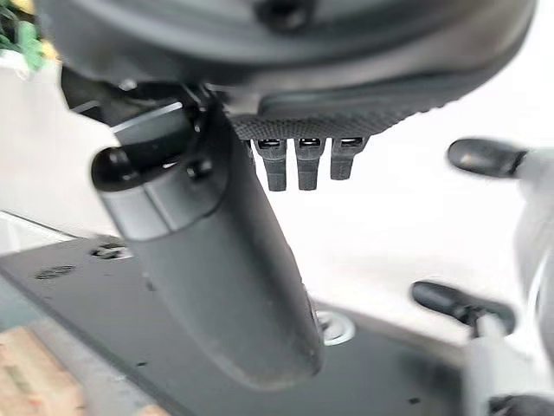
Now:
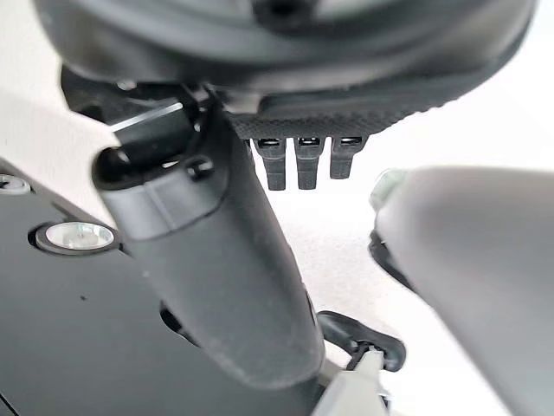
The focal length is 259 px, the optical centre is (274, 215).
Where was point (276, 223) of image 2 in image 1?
on the gripper
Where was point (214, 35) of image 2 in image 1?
on the gripper
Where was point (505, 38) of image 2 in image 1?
on the gripper
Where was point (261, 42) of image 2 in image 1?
on the gripper
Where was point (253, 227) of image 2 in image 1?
on the gripper
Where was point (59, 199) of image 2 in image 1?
hidden
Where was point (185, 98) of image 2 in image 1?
on the gripper
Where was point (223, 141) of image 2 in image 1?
on the gripper
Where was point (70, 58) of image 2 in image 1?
on the gripper
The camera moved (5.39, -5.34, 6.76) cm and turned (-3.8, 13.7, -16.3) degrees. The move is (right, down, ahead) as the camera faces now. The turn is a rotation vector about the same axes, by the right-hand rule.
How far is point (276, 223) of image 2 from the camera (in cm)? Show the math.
Same point in image 1: it moves with the camera, so can't triangulate
Estimated depth: about 6.7 cm
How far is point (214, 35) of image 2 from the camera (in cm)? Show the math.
Same point in image 1: it moves with the camera, so can't triangulate
Estimated depth: about 4.0 cm
